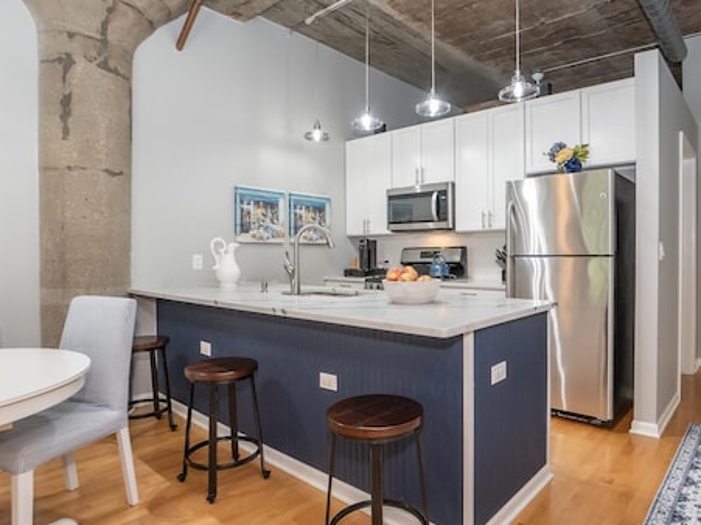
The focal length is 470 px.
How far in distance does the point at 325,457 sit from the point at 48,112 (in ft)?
8.95

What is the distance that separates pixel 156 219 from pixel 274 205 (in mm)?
1075

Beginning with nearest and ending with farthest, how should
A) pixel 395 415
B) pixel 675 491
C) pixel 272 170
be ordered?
pixel 395 415, pixel 675 491, pixel 272 170

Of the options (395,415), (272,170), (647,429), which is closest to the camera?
(395,415)

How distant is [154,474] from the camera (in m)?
2.63

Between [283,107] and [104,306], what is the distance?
2715 millimetres

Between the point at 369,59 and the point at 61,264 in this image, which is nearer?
the point at 61,264

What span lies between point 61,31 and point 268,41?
66.9 inches

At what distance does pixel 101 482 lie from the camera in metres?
2.59

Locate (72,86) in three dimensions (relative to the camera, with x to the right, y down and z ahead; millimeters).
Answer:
(-1765, -1136, 3165)

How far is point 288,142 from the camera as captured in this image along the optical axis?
14.8 feet

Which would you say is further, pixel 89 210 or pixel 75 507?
pixel 89 210

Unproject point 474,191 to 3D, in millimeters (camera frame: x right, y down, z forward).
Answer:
(1118, -633, 4080)

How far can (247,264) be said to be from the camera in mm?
4295

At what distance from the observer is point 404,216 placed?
14.8ft

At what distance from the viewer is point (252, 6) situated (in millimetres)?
3790

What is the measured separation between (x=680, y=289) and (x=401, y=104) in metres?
3.61

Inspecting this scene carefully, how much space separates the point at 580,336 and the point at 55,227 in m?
3.48

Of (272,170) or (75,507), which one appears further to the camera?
(272,170)

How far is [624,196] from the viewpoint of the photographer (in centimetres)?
305

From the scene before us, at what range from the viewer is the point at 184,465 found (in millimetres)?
2536

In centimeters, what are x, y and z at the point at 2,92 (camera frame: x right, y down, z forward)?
(-210, -104, 306)

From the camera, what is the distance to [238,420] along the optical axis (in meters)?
2.98
